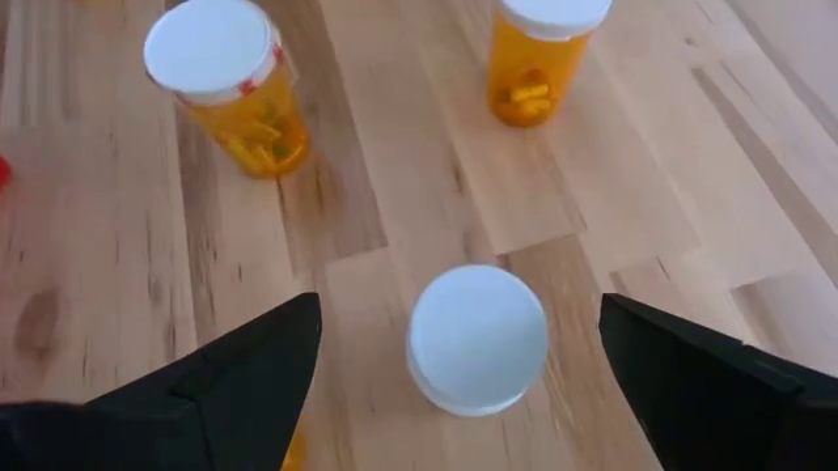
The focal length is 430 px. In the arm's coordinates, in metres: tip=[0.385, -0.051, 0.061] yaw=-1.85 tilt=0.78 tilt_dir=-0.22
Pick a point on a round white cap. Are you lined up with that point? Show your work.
Round white cap: at (214, 47)
Spot straight below the gripper: (467, 308)
Gap right in the picture ~ -0.085 m
Gap up in the picture ~ 0.094 m
Picture right, in the arm's axes = (cos(yaw), sin(yaw)) = (cos(-1.85), sin(-1.85)) = (-0.276, -0.961)
Picture up, in the arm's axes = (-sin(yaw), cos(yaw)) = (0.961, -0.276)
Move = gap right * picture right + gap up * picture up = -0.085 * (-0.276, -0.961) + 0.094 * (0.961, -0.276) = (0.114, 0.056) m
Goal = tip + move = (0.385, -0.051) + (0.114, 0.056) = (0.499, 0.005) m
Length of the move = sqrt(0.114**2 + 0.056**2) = 0.127 m
Lined up (within 0.02 m)? 0.127 >= 0.02, so no
